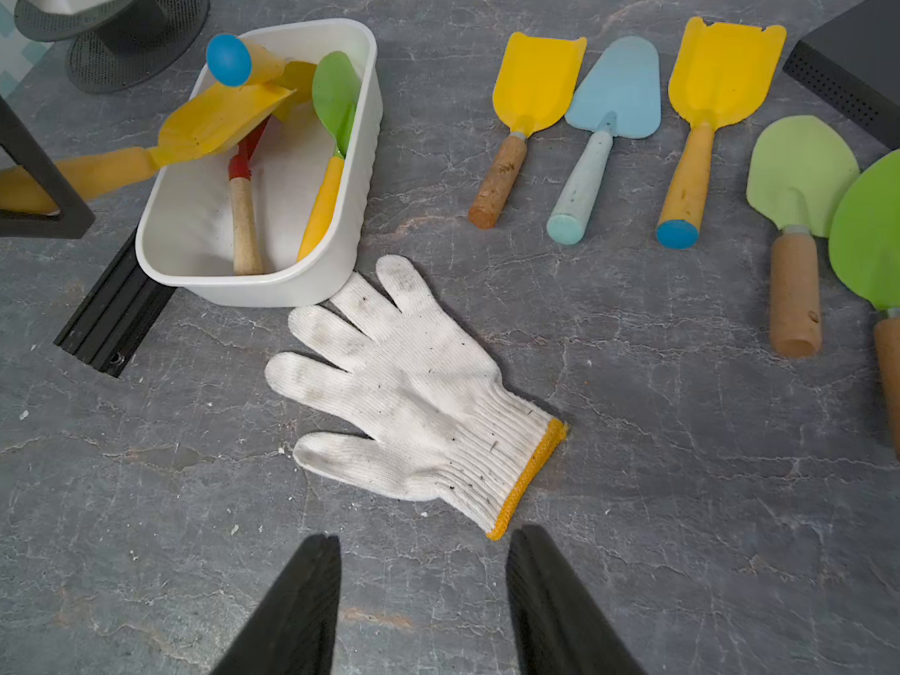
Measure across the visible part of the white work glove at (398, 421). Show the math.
Actual size ~ 12.5 cm
Endpoints: (337, 480), (478, 346)
Apparent size = sqrt((478 - 337)**2 + (480 - 346)**2) = 195 px
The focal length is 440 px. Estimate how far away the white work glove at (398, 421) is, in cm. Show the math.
Distance = focal length * actual size / apparent size = 440 * 12.5 / 195 = 28.2 cm
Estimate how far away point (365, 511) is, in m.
0.29
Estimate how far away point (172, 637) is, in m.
0.28
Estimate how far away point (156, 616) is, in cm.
28.8
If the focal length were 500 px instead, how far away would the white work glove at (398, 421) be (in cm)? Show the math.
Distance = focal length * actual size / apparent size = 500 * 12.5 / 195 = 32.1 cm
